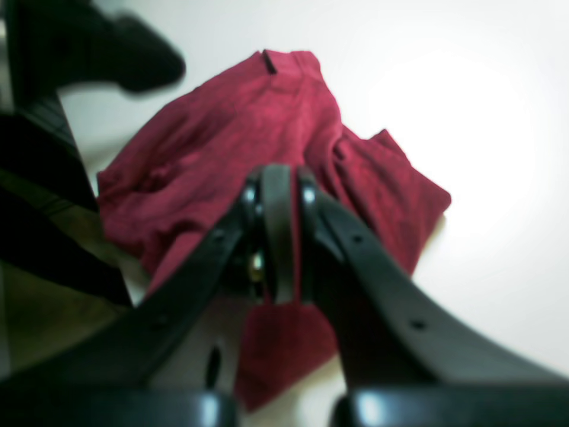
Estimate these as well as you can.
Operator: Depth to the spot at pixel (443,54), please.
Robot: I'd estimate 0.222 metres.
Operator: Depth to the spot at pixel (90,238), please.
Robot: I'd estimate 1.472 metres.
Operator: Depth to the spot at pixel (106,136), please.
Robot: I'd estimate 0.322 metres.
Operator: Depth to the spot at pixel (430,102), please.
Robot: I'd estimate 0.212 metres.
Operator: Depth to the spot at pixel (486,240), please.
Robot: I'd estimate 0.166 metres.
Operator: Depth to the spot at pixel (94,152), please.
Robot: I'd estimate 0.320 metres.
